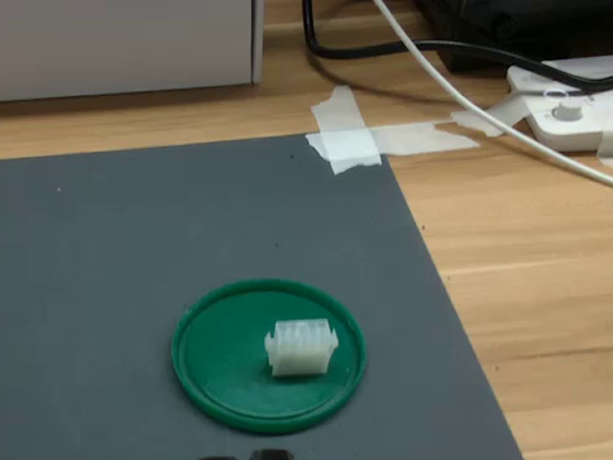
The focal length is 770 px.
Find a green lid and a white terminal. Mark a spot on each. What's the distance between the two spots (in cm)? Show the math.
Green lid: pixel (218, 344), depth ≈ 35.3 cm
White terminal: pixel (300, 348), depth ≈ 32.7 cm
Difference in the image plane ≈ 3.5 cm
Depth difference = 35.3 - 32.7 = 2.6 cm
Distance = √(difference in the image plane² + depth difference²) = √(3.5² + 2.6²) = 4.4 cm
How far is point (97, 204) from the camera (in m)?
0.437
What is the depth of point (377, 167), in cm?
44.5
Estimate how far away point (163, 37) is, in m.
0.492
